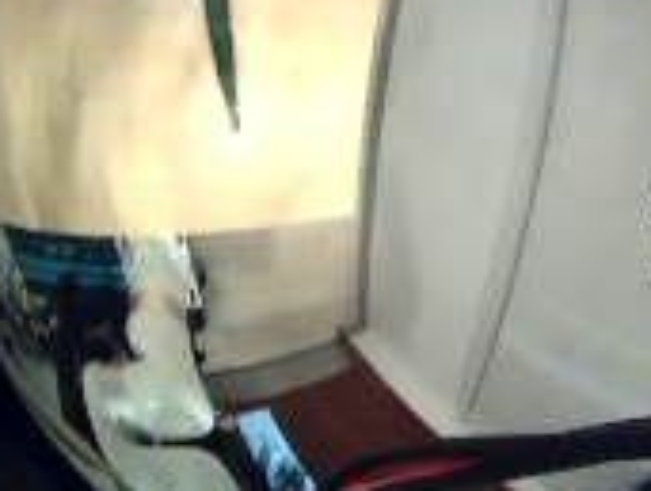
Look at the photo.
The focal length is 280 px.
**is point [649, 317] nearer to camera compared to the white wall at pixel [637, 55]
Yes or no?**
No.

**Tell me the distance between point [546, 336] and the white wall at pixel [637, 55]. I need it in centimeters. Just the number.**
79.5

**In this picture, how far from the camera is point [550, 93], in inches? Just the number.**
18.3

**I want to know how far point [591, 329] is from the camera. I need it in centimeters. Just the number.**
55.4

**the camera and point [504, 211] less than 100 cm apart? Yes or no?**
Yes.

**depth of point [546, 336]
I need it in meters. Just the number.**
0.702

